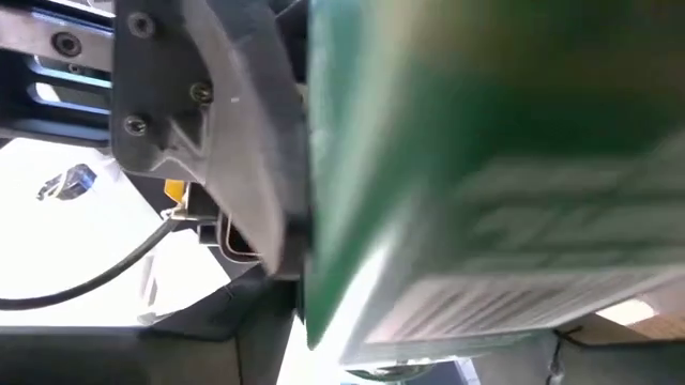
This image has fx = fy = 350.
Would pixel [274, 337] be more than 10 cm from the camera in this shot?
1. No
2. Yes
1
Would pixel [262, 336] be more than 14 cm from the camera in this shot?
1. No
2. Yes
1
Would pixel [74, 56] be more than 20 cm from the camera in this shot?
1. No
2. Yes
1
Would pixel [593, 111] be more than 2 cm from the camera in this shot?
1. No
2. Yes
2
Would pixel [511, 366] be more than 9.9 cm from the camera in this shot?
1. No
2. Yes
1
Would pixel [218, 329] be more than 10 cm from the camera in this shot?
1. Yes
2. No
2
